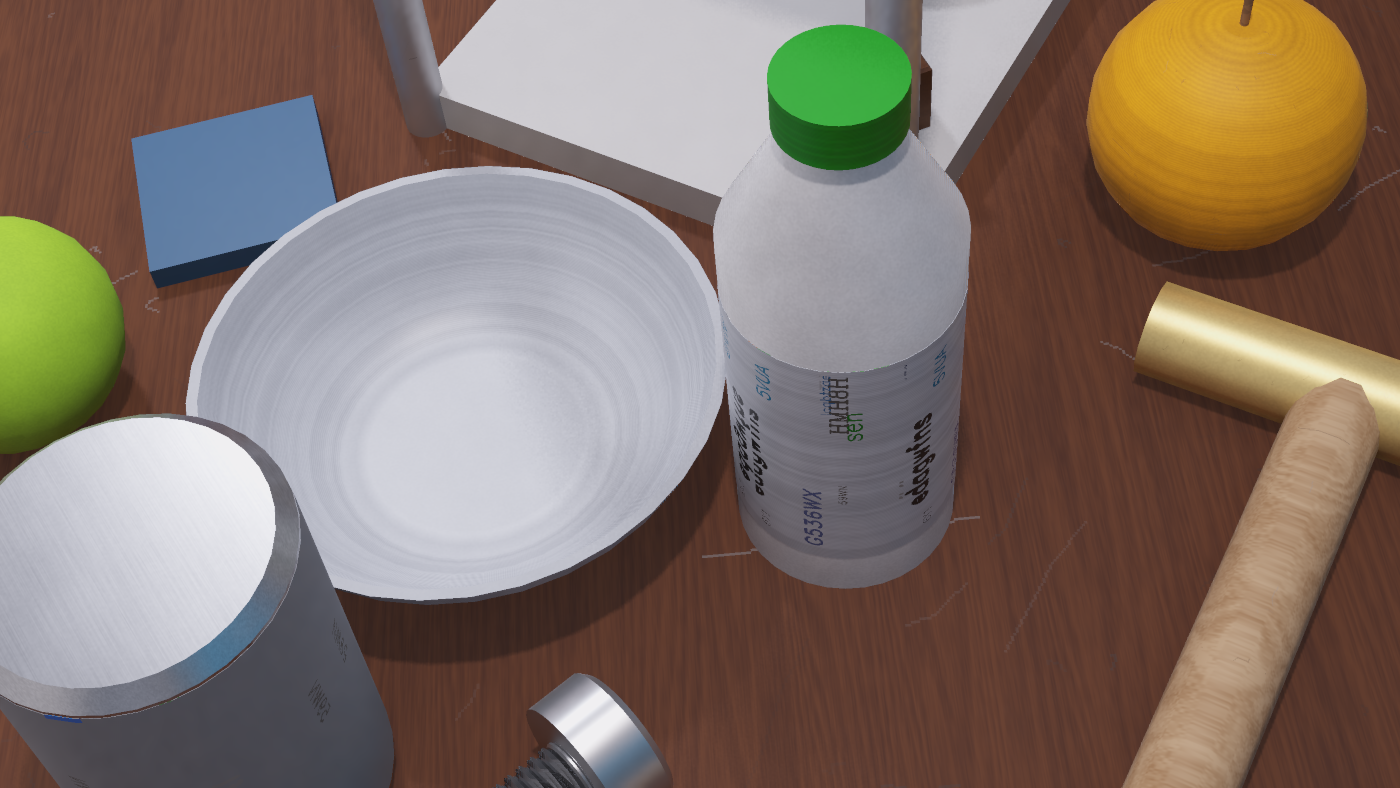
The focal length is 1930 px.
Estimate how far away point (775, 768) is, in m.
0.480
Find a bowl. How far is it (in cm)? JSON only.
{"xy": [469, 377], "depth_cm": 55.5}
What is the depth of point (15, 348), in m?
0.512
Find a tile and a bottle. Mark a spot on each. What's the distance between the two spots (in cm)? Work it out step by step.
Tile: at (229, 188), depth ≈ 60.1 cm
Bottle: at (843, 318), depth ≈ 42.0 cm
Offset across the image ≈ 18.4 cm
Depth offset = 60.1 - 42.0 = 18.1 cm
Total distance = √(offset across the image² + depth offset²) = √(18.4² + 18.1²) = 25.8 cm
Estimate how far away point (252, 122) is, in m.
0.618
